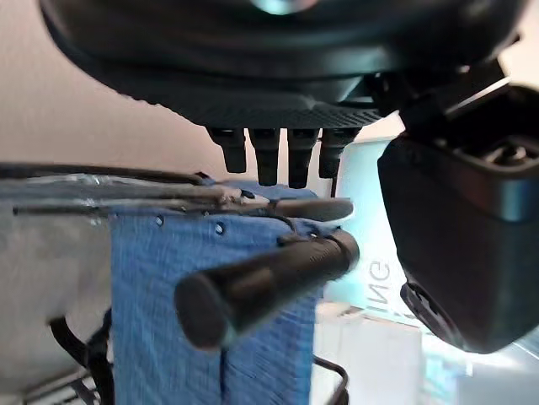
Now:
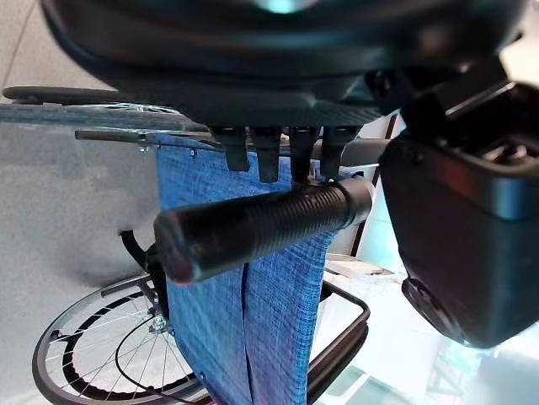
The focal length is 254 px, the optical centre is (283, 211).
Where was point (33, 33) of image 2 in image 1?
out of view
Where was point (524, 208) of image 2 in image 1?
on the gripper
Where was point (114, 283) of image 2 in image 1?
[39, 387]
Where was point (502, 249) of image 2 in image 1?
on the gripper
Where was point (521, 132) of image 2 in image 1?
on the gripper
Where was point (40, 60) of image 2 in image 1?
out of view
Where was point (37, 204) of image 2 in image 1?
out of view
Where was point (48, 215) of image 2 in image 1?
out of view
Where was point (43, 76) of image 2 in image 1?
out of view
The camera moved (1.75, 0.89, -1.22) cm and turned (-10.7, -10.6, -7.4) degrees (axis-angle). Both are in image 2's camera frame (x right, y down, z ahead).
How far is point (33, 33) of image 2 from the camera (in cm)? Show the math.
Match in image 1: out of view, so can't triangulate
Depth by eye ≈ 50.0 cm
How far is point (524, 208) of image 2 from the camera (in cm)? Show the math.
Match in image 1: it moves with the camera, so can't triangulate
Depth by eye ≈ 5.2 cm
